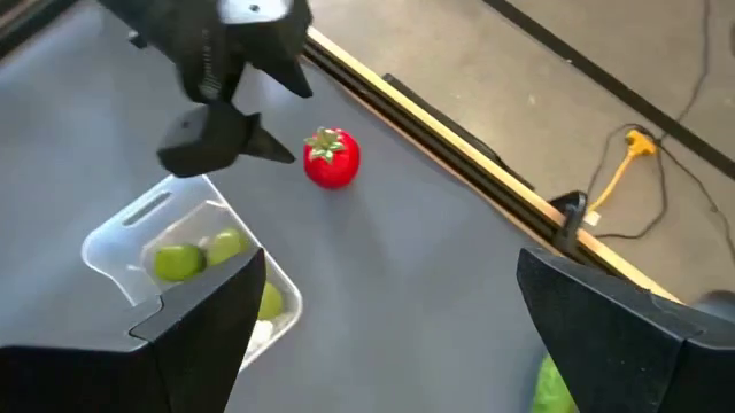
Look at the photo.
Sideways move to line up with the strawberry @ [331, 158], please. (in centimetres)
left 5.0
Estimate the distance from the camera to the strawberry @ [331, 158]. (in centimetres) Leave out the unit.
41.9
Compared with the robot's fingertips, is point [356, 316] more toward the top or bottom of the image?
bottom
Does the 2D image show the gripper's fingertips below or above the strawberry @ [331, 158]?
below
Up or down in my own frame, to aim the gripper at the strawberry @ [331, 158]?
down
